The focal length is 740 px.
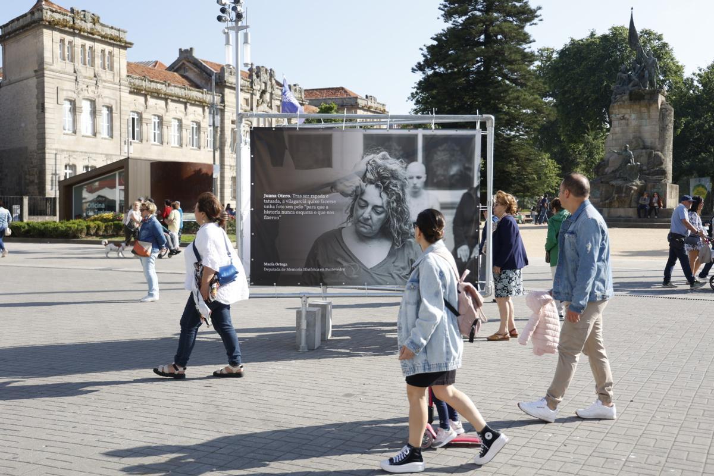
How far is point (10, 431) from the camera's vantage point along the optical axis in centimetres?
538

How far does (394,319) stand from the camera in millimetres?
11094

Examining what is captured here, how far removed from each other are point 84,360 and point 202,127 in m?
56.8

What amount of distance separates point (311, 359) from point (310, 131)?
2.56 metres

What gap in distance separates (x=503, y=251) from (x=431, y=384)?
5205 mm

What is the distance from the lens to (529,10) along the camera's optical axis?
149 feet

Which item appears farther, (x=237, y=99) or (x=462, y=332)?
(x=237, y=99)

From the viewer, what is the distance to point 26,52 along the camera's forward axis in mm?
49562

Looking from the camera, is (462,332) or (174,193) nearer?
(462,332)

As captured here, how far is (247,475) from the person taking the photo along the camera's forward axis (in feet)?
14.9

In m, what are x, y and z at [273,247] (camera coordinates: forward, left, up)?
(8.70, 0.97, -0.11)

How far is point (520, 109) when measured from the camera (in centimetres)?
4494

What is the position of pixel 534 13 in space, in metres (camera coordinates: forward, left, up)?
(45.69, -10.91, 13.80)

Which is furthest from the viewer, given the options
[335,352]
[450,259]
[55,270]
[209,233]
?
[55,270]

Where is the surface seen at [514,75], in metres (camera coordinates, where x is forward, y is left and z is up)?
(44.88, -9.53, 9.82)

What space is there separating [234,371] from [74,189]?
116 feet

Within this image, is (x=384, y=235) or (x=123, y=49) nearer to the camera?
(x=384, y=235)

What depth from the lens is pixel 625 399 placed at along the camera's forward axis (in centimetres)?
637

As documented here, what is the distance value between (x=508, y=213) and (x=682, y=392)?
3540 mm

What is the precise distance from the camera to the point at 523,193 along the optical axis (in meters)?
47.0

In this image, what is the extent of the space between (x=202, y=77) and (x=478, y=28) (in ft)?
104

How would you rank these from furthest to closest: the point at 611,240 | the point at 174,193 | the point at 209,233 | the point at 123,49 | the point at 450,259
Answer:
the point at 123,49 > the point at 174,193 > the point at 611,240 > the point at 209,233 > the point at 450,259

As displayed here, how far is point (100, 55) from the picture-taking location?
51.7 meters
